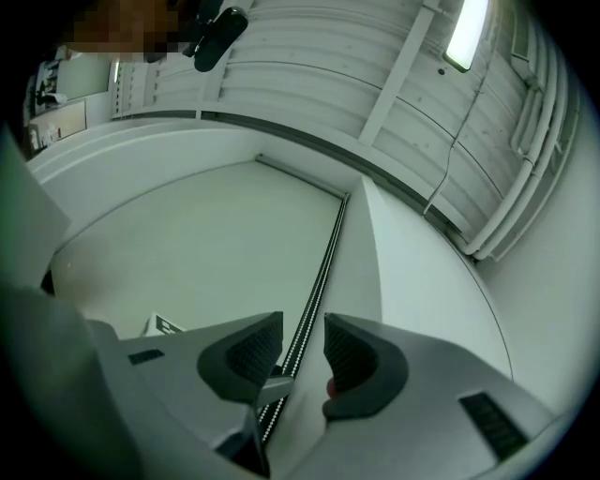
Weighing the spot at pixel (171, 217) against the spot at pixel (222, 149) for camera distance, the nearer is the spot at pixel (171, 217).
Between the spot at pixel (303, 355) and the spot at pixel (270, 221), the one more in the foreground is the spot at pixel (303, 355).
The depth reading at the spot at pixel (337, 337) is 8.5 cm.
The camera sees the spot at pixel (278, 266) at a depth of 40.7 cm.
